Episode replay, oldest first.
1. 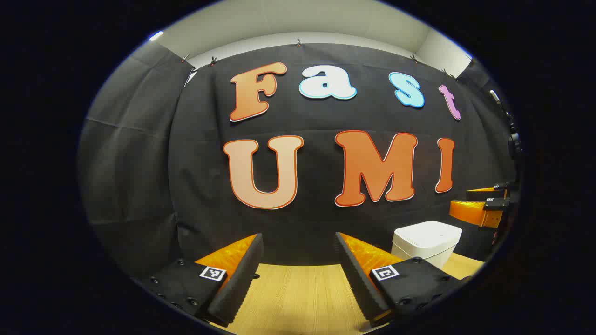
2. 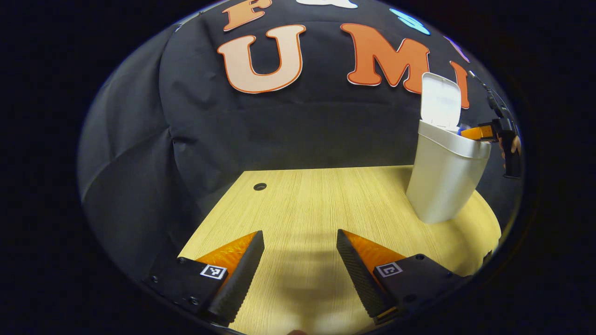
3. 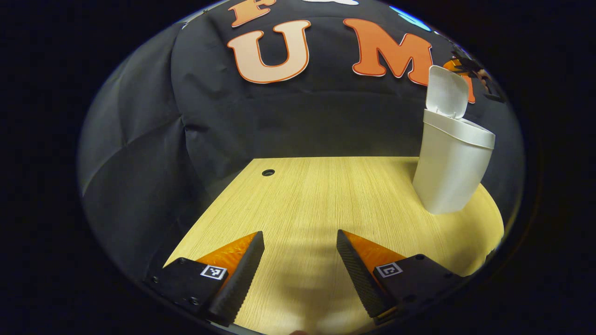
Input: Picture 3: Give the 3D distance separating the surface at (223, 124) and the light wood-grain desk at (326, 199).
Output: 473 mm
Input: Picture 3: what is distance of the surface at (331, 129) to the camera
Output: 486 mm
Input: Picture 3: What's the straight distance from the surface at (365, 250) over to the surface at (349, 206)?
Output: 256 mm
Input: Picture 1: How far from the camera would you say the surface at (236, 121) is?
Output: 566 mm
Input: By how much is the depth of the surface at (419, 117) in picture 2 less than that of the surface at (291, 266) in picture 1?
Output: 158 mm
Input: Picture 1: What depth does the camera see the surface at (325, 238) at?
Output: 554 mm
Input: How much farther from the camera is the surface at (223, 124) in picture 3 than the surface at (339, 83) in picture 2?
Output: 137 mm
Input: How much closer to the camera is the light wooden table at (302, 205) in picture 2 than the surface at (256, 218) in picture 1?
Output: 162 mm
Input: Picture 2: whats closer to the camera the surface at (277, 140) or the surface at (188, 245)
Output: the surface at (188, 245)
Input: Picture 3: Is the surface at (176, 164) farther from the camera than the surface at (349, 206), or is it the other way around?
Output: the surface at (176, 164)
